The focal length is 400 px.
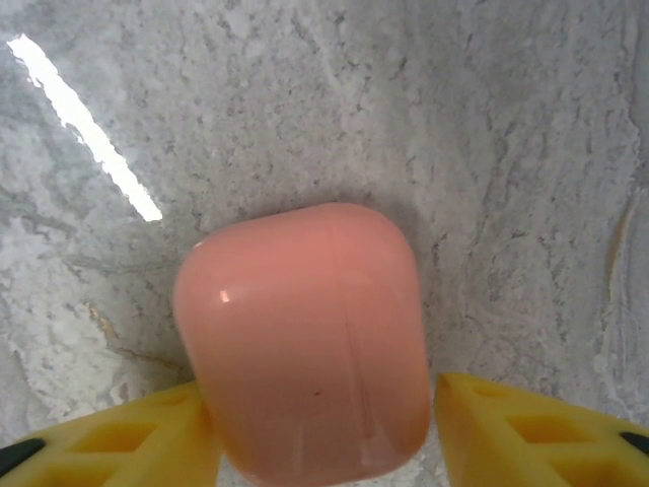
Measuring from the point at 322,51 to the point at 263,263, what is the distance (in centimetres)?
3.9

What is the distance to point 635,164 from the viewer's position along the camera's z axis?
8.5 centimetres

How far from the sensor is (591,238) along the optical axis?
9.0 cm

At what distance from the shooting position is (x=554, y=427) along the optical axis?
7.0 cm

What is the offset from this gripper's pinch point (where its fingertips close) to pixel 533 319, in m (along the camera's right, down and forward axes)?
(0.050, -0.017, 0.003)

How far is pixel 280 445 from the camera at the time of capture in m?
0.07

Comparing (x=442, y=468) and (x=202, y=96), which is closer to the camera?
(x=202, y=96)

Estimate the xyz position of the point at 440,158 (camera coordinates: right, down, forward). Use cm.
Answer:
(2.3, -1.7, 8.0)

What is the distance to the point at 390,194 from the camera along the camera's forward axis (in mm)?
81

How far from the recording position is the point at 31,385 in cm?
8.7

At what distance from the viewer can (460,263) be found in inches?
3.48

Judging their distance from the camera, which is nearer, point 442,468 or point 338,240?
point 338,240

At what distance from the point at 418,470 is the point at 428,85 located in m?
0.10

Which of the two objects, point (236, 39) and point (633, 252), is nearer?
point (236, 39)

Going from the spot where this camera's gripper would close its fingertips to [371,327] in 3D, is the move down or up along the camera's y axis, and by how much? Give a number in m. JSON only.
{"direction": "up", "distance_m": 0.021}

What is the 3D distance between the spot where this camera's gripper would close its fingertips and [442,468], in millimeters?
45

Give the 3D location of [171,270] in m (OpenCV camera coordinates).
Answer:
(-0.032, 0.005, 0.081)

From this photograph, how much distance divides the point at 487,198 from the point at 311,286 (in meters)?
0.04

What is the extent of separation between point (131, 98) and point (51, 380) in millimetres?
64

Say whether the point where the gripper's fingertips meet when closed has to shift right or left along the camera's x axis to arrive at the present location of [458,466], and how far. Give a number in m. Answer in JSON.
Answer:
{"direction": "right", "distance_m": 0.025}

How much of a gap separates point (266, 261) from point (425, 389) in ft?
0.14

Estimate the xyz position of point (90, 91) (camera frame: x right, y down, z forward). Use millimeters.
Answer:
(-41, -27, 69)

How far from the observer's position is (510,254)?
8.9 centimetres

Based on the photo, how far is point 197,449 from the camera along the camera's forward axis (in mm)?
74

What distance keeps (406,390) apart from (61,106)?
0.08 meters
